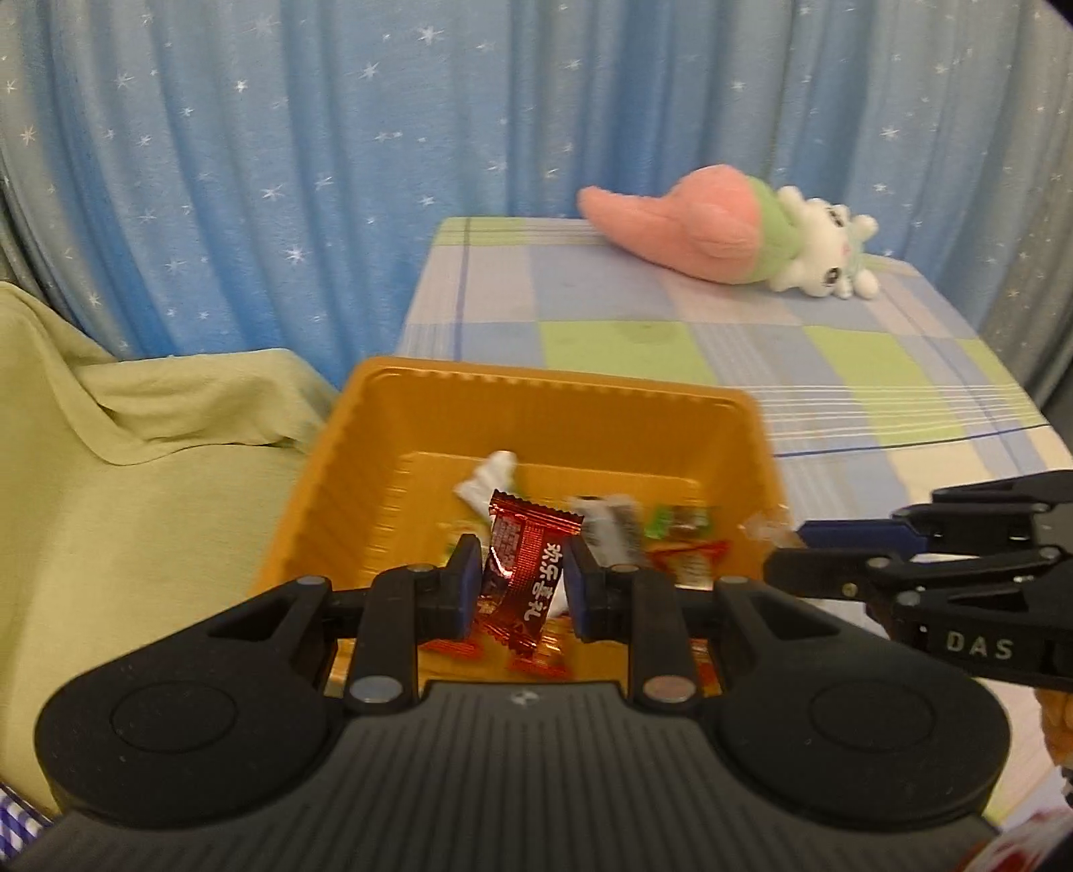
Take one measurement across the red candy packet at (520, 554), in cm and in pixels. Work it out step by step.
Real size ≈ 4.7 cm
Edges: (492, 635), (539, 504)
Apparent size = sqrt((539 - 492)^2 + (635 - 504)^2) = 139 px
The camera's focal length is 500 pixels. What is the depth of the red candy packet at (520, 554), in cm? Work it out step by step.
Distance from the camera = focal length * real size / apparent size = 500 * 4.7 / 139 = 16.9 cm
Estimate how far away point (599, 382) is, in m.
0.318
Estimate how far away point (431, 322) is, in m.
0.465
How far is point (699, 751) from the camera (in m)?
0.047
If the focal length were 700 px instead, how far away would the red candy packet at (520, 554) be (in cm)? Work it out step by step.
Distance from the camera = focal length * real size / apparent size = 700 * 4.7 / 139 = 23.7 cm
